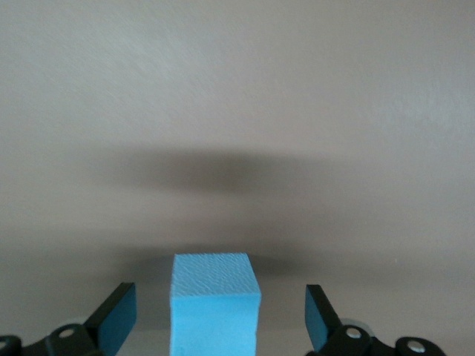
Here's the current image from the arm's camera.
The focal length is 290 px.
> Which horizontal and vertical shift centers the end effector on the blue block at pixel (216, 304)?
0.005 m to the left, then 0.019 m down
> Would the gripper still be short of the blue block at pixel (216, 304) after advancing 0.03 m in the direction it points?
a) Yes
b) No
b
